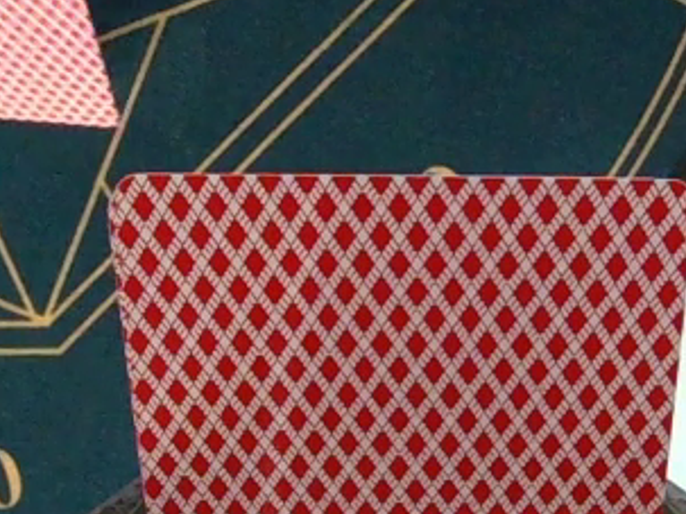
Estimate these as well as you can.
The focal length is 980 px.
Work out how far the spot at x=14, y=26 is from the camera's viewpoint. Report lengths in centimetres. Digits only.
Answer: 21.8
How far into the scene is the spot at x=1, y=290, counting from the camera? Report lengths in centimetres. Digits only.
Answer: 26.0
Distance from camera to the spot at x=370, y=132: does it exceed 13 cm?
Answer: yes
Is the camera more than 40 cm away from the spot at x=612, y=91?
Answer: no
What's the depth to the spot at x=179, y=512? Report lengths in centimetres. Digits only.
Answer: 11.5
